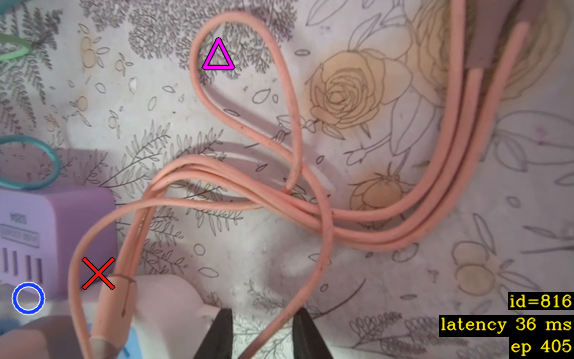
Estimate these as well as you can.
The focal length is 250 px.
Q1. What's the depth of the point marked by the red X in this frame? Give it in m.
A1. 0.125

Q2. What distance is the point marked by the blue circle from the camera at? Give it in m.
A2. 0.120

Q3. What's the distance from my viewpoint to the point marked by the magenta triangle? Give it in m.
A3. 0.108

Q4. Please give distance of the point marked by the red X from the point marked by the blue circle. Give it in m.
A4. 0.040

